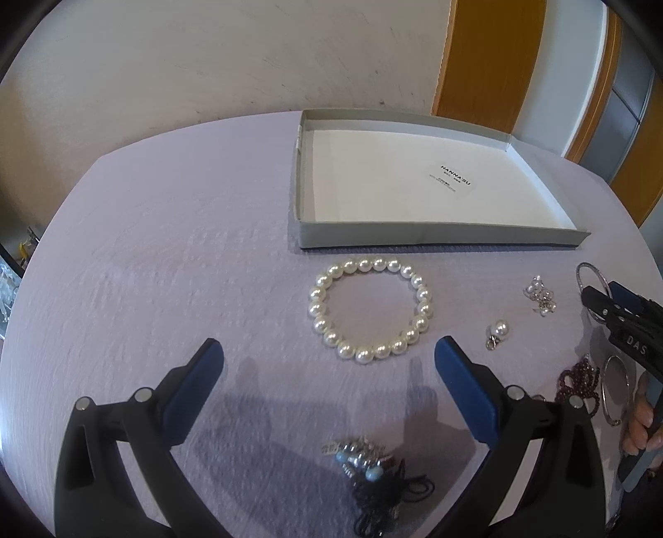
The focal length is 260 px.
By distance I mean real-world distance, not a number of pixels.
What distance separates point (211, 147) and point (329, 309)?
0.248 metres

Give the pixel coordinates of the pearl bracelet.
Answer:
(370,309)

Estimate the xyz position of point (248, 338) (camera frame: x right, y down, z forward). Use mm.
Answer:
(-46, 38, 134)

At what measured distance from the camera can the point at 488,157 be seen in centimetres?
25.9

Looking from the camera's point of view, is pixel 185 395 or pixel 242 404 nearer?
pixel 185 395

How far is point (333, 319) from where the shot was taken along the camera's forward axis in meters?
0.141

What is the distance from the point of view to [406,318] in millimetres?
143

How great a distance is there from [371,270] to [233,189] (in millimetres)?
140

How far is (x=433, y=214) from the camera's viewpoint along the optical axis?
0.625 feet

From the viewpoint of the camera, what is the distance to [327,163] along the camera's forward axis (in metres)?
0.224

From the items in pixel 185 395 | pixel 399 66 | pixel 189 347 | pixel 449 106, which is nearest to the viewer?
pixel 185 395

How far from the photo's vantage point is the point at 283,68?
26.7cm

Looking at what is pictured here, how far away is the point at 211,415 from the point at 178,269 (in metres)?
0.103

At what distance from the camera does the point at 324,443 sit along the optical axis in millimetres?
104

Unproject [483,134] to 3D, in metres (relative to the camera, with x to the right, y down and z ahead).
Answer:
(0.212, -0.188, 0.266)

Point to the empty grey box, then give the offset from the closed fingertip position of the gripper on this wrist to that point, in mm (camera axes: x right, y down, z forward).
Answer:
(439, 238), offset (76, -57, 31)

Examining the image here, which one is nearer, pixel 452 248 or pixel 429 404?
pixel 429 404

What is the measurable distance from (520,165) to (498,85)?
0.146m

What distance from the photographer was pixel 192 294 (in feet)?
0.485
